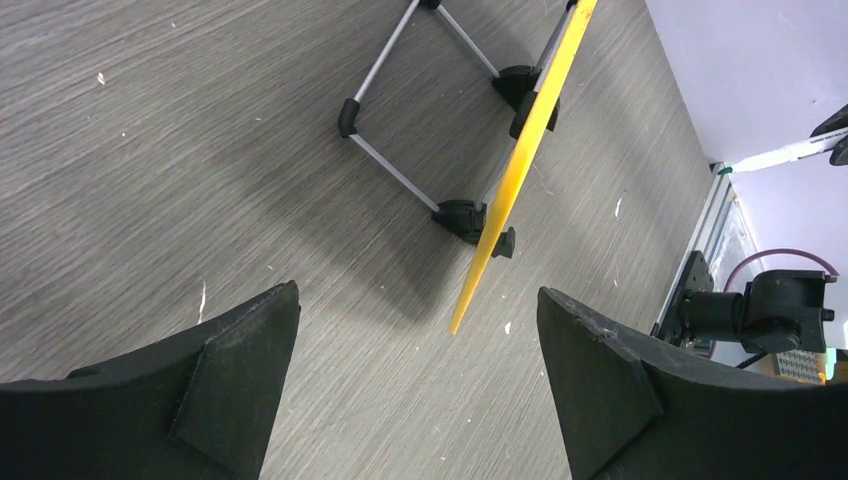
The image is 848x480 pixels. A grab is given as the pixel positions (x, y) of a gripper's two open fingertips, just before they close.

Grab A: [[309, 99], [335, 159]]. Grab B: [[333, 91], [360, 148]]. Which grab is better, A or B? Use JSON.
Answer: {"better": "B", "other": "misses"}

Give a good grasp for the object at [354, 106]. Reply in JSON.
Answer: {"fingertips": [[320, 117], [366, 122]]}

